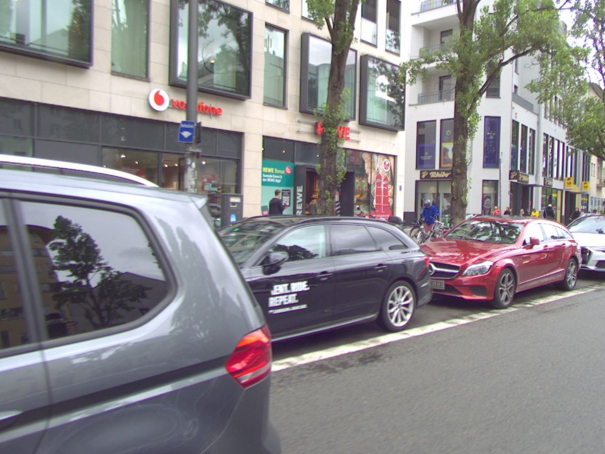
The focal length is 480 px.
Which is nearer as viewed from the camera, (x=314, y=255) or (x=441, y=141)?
(x=314, y=255)

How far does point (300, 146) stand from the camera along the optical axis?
66.3ft

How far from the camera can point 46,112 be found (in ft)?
45.3

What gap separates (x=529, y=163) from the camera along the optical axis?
36.3m

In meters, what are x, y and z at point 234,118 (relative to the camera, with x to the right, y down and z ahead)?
(-2.52, -3.90, 17.79)

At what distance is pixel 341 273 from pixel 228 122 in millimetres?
13346

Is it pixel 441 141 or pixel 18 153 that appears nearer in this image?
pixel 18 153

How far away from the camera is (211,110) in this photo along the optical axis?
1700 cm

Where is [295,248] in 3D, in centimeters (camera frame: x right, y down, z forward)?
(-9, 26, 608)

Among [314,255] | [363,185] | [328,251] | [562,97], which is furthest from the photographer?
[562,97]

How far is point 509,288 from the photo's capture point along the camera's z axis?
7.60m

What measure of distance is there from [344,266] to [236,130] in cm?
1358

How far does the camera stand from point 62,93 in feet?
45.6

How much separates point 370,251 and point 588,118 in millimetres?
25853

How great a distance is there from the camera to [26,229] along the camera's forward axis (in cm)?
139

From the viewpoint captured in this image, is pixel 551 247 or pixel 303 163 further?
pixel 303 163

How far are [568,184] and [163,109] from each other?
4118 centimetres

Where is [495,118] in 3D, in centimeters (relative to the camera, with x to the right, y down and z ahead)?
(1345, -729, 3256)

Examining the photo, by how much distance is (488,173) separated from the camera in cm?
3263

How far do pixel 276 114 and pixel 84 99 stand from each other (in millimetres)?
7277

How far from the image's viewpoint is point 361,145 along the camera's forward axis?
22.5 m

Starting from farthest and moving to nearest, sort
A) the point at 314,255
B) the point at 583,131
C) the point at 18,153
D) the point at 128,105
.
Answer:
1. the point at 583,131
2. the point at 128,105
3. the point at 314,255
4. the point at 18,153

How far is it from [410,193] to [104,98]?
2586cm
